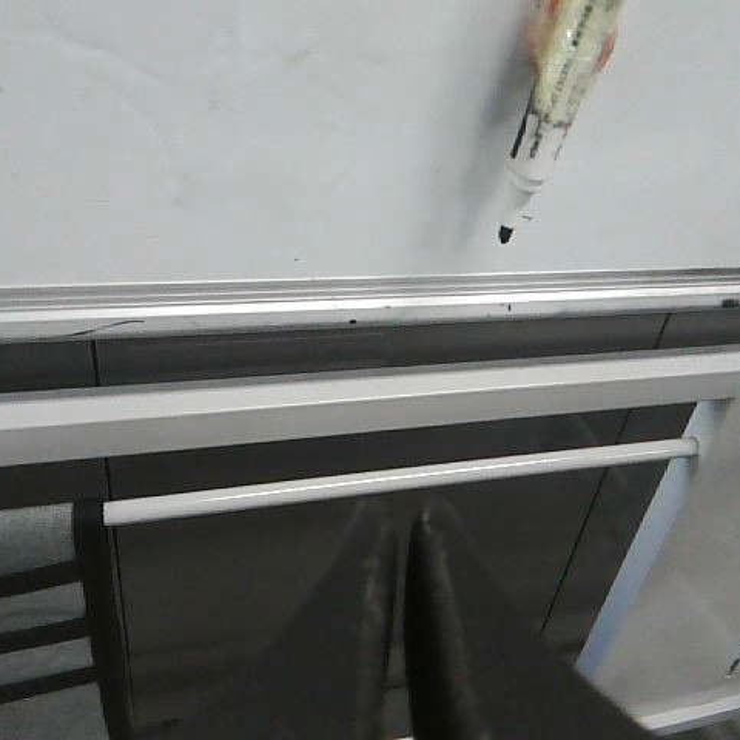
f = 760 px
the marker left/right of gripper	Right.
required lateral move for the whiteboard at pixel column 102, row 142	Left.
Fingers up or down in cam image for the whiteboard	Up.
TCP to the whiteboard along tool axis	133 millimeters.
